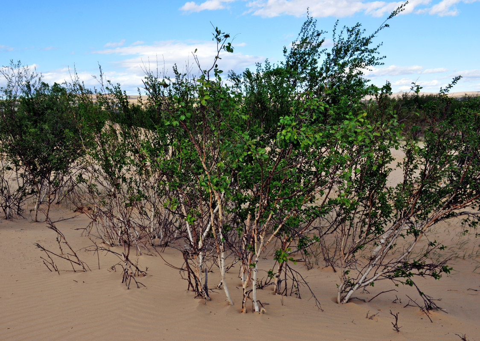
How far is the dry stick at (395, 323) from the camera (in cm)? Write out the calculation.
Endpoints: (390, 309), (395, 331)
Real size ≈ 28.7 cm
Size in the image = √((395 - 390)² + (331 - 309)²) = 23 px
Focal length ≈ 320 px
Distance from the camera = focal length · real size / size in the image = 320 · 28.7 / 23 = 399.3 cm
